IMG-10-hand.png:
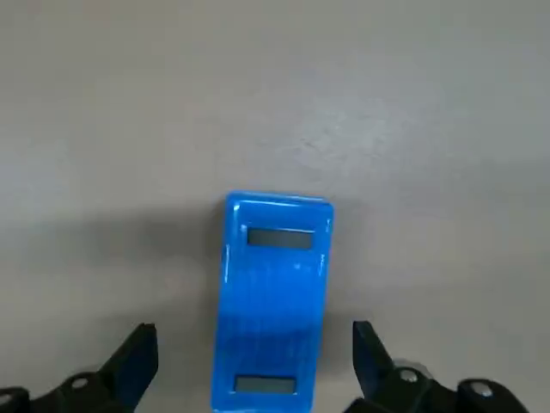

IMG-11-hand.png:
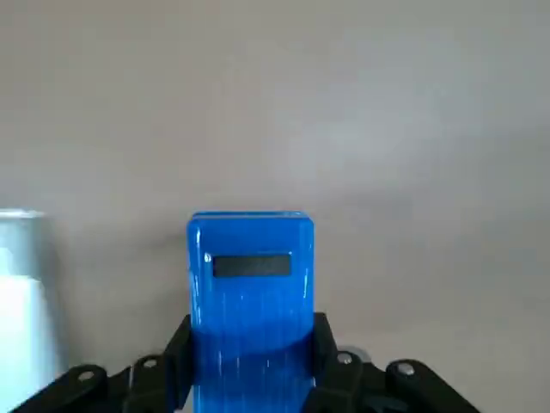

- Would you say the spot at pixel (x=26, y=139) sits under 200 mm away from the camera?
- No.
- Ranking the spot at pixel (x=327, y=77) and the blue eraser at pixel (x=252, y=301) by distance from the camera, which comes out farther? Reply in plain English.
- Between the blue eraser at pixel (x=252, y=301) and the spot at pixel (x=327, y=77), the one that lies farther from the camera is the spot at pixel (x=327, y=77).
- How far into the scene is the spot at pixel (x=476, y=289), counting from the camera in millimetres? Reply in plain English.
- The camera is separated from the spot at pixel (x=476, y=289) by 271 mm.
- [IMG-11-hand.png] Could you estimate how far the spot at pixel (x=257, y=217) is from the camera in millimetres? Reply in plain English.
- The z-distance from the camera to the spot at pixel (x=257, y=217) is 131 mm.
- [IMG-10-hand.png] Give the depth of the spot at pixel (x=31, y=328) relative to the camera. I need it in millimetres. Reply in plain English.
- The distance between the lens and the spot at pixel (x=31, y=328) is 190 mm.
